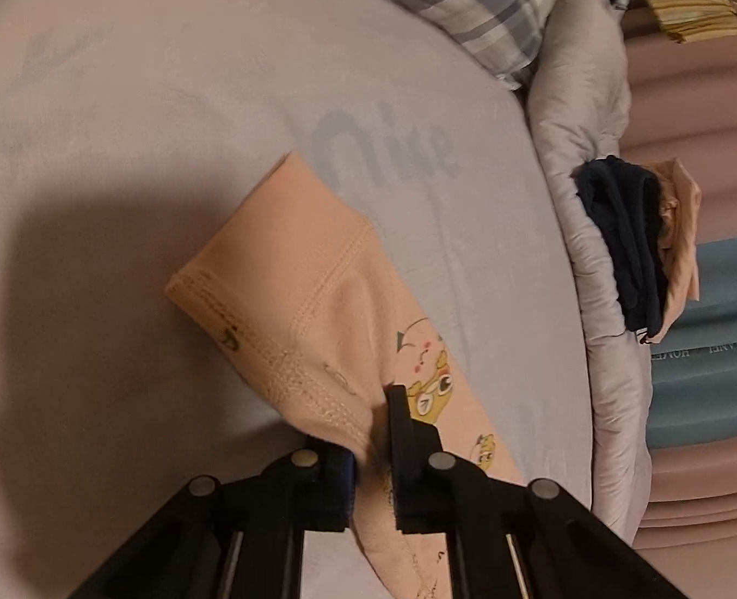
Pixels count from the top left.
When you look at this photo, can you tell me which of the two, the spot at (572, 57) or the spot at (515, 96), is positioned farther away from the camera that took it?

the spot at (515, 96)

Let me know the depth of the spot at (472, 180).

approximately 8.7 inches

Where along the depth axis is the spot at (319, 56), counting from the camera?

approximately 5.5 inches

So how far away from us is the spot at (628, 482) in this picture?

approximately 14.3 inches

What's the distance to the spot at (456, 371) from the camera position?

approximately 6.5 inches

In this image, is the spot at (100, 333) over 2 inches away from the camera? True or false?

true

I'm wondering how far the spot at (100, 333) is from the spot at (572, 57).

approximately 19.1 inches

